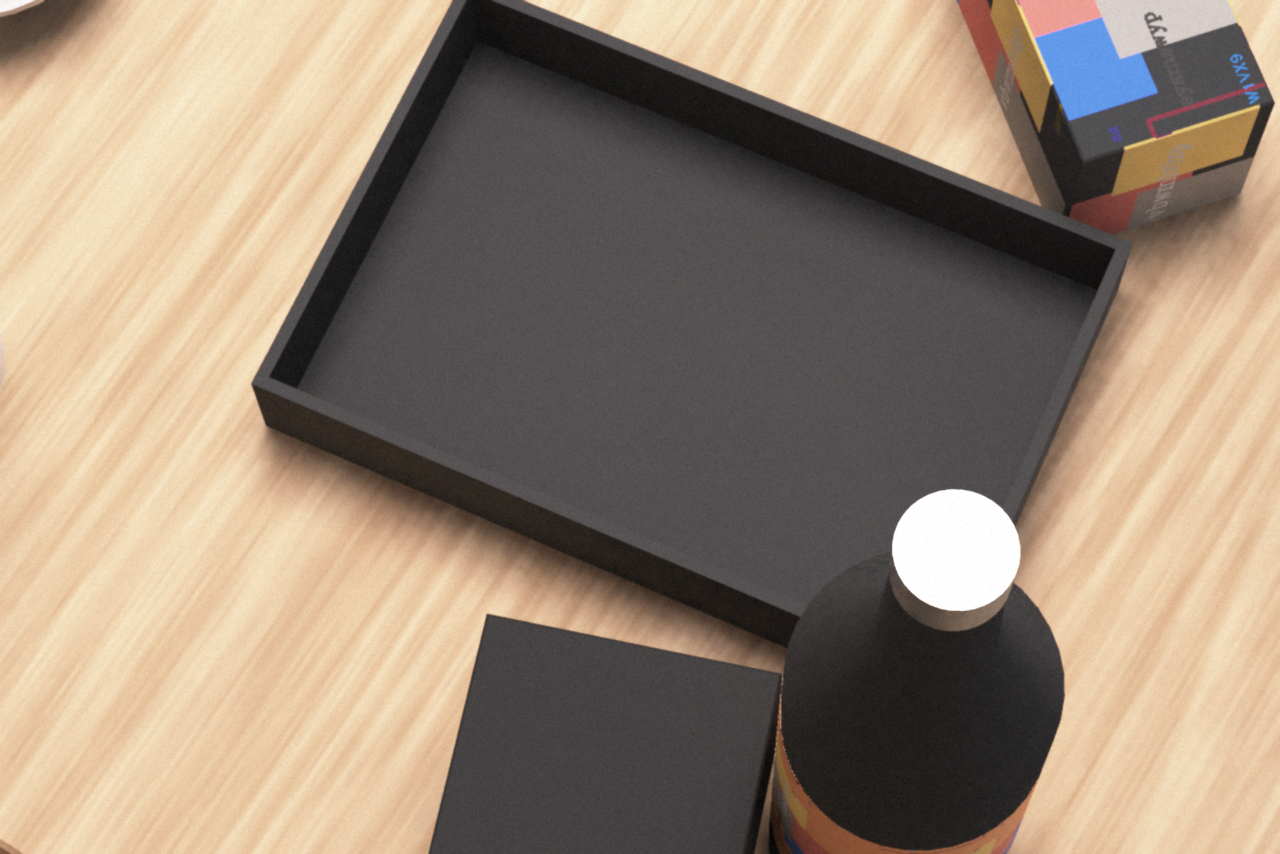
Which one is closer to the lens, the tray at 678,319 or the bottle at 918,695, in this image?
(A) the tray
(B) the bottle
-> B
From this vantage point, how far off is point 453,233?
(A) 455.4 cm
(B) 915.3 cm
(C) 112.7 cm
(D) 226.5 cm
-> C
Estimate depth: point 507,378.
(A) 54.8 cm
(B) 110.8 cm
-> B
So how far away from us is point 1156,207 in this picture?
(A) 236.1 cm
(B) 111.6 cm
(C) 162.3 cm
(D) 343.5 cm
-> B
